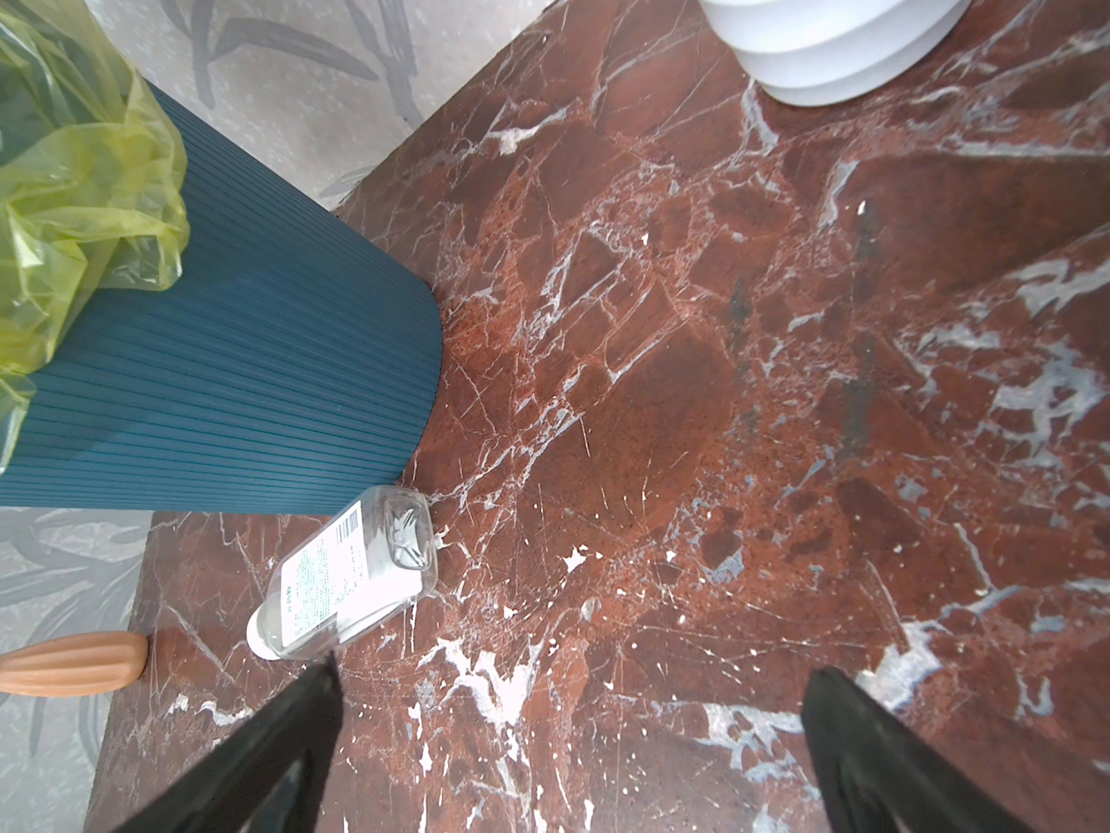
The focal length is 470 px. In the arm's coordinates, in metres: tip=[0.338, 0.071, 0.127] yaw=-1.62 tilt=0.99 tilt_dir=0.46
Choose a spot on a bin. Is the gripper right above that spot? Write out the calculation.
Bin: pixel (241, 403)
Going straight down, the gripper lands at: (741, 644)
Gap right in the picture ≈ -0.202 m
Gap up in the picture ≈ 0.107 m
Picture right, in the arm's axes = (cos(yaw), sin(yaw)) = (cos(-1.62), sin(-1.62)) = (-0.049, -0.999)
Picture up, in the arm's axes = (-sin(yaw), cos(yaw)) = (0.999, -0.049)
Move = gap right × picture right + gap up × picture up = -0.202 × (-0.049, -0.999) + 0.107 × (0.999, -0.049) = (0.117, 0.197) m
Goal = tip + move = (0.338, 0.071) + (0.117, 0.197) = (0.455, 0.268) m
Distance to move = √(0.117² + 0.197²) = 0.229 m
Lined up (within 0.02 m)? 0.229 ≥ 0.02, so no
